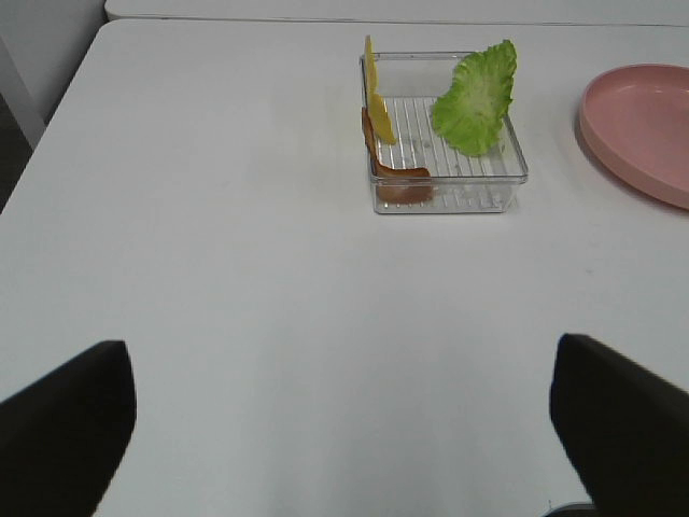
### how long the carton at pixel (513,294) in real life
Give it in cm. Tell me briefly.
I can't answer that: there isn't a carton in the photo.

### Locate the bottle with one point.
I can't see the bottle here.

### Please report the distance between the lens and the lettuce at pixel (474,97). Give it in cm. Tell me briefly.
51.1 cm from the camera.

